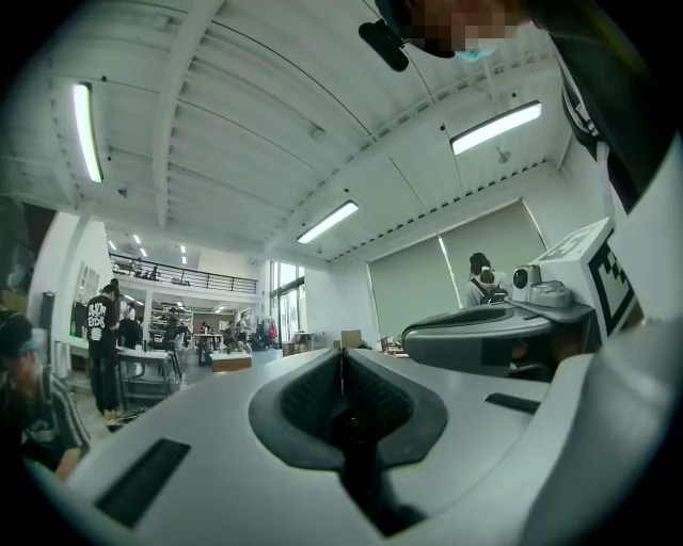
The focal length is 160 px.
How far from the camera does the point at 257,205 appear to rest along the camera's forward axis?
2301mm

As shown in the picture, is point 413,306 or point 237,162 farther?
point 413,306

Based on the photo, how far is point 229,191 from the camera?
1908 mm

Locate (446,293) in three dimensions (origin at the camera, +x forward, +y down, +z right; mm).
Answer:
(2963, 471, 2178)

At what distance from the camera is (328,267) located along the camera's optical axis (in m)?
4.762

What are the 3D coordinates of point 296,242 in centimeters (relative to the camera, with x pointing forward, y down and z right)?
(358.3, -65.0, -101.7)

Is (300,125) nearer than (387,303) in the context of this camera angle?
Yes

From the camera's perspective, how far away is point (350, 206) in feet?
6.786

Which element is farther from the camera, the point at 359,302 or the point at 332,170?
the point at 359,302

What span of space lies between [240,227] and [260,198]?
926mm

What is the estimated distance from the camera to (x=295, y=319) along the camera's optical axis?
5148 millimetres

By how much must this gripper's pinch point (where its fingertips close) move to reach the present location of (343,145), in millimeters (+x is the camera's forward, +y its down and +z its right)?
(1483, -1507, 20)

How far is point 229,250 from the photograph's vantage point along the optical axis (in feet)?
9.589

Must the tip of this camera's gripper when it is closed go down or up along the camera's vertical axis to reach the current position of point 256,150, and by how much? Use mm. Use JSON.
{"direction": "up", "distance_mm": 1424}

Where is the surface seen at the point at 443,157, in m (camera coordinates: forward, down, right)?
(1.753, -1.591, 1.432)

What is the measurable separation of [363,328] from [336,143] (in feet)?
12.468

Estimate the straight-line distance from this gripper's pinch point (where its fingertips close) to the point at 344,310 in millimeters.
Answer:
4323

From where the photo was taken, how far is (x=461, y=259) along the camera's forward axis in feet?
9.297

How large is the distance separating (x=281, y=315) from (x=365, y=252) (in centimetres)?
357.3

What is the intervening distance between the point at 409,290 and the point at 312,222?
99.83 inches

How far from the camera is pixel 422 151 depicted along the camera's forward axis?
1.698 m

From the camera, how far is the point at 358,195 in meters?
2.422

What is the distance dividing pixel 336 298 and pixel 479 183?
4245 mm

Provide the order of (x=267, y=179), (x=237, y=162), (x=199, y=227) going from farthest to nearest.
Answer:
(x=199, y=227)
(x=267, y=179)
(x=237, y=162)

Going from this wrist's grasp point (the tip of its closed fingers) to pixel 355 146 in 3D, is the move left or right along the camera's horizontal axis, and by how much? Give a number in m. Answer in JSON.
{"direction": "right", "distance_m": 0.171}

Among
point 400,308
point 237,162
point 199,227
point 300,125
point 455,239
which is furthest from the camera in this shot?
point 400,308

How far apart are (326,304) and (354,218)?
107.85 inches
